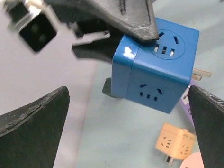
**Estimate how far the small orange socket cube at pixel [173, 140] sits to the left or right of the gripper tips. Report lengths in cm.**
right by 8.6 centimetres

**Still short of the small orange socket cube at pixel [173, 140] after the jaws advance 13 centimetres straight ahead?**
no

